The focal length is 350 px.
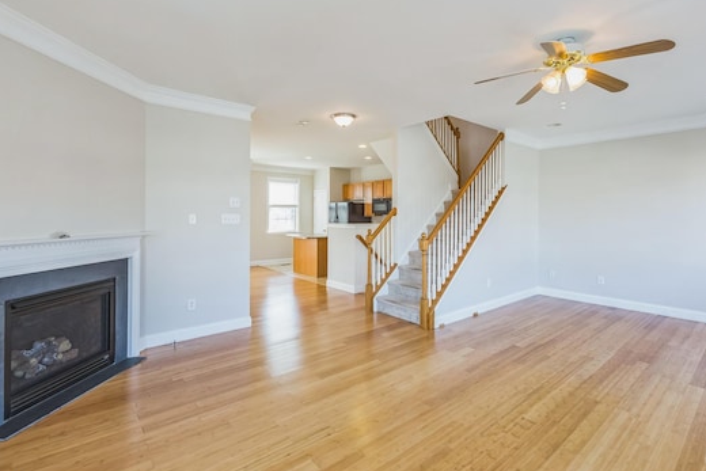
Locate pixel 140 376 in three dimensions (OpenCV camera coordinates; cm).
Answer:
(-175, 116, 302)

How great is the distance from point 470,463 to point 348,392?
1005mm

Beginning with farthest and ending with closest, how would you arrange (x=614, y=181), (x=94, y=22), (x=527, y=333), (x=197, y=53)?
(x=614, y=181) → (x=527, y=333) → (x=197, y=53) → (x=94, y=22)

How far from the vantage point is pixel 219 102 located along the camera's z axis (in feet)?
12.2

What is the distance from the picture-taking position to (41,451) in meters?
2.10

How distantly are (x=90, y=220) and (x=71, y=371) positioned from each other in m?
1.17

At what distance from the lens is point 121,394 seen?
2.73 m

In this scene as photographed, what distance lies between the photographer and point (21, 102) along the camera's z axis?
7.52ft

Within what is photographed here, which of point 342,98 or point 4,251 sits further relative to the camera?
point 342,98

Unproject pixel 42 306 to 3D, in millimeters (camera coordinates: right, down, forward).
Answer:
(-2204, 493, 2572)

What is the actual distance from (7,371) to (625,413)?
4137 mm

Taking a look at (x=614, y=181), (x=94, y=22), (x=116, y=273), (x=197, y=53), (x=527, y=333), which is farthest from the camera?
(x=614, y=181)

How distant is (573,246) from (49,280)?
6399 mm

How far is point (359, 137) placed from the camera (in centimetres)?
556

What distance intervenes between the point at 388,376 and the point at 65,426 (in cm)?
223

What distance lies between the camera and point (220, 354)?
3462mm

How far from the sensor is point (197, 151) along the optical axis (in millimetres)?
3715

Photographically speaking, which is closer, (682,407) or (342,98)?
(682,407)

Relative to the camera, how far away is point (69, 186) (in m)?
2.69

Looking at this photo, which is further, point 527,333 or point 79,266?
point 527,333

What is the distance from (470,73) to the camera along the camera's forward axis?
2.95 m

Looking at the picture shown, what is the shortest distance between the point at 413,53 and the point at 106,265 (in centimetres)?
306

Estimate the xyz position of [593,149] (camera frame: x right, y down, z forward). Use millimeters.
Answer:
(3654, -1307, 5224)
